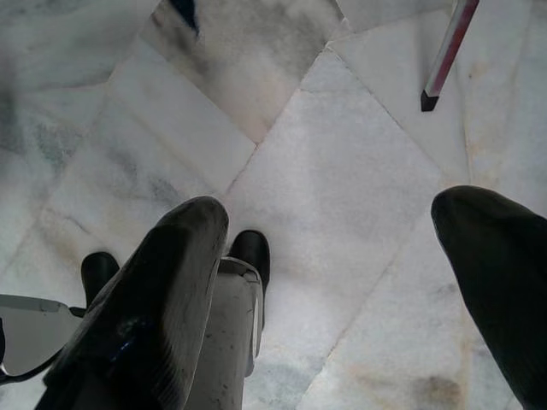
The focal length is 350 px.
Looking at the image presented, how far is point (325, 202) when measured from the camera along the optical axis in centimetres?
62.4

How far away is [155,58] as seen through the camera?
62.5cm

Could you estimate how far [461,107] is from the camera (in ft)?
2.06

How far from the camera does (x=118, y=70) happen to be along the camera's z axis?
624 mm

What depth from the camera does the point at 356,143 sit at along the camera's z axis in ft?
2.05

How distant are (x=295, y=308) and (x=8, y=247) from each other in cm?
53.3

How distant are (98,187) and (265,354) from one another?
16.86 inches

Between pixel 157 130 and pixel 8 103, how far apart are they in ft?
0.91

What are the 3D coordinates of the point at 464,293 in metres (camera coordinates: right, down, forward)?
(0.048, 0.023, 0.086)

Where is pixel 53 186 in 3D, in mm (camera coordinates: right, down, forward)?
(-402, -25, 622)

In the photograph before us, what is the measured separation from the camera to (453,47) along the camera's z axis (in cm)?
52.1

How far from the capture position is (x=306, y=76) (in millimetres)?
624

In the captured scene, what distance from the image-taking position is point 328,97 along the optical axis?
0.62 meters

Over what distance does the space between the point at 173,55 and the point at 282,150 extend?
0.862 ft

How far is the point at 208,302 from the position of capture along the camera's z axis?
86mm

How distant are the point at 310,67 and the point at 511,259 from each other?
2.007 feet

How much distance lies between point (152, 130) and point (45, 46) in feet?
0.81

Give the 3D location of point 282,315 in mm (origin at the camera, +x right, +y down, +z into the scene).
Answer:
(14, 209, 626)
